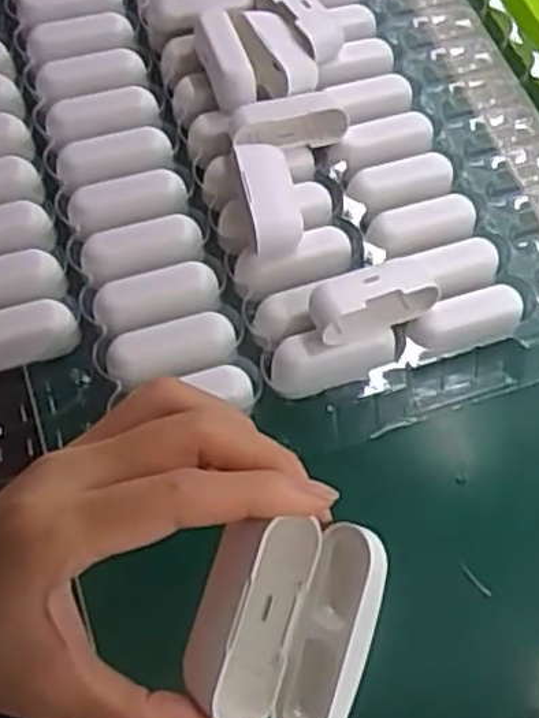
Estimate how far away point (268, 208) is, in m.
0.43
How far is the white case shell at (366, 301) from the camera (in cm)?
42.1
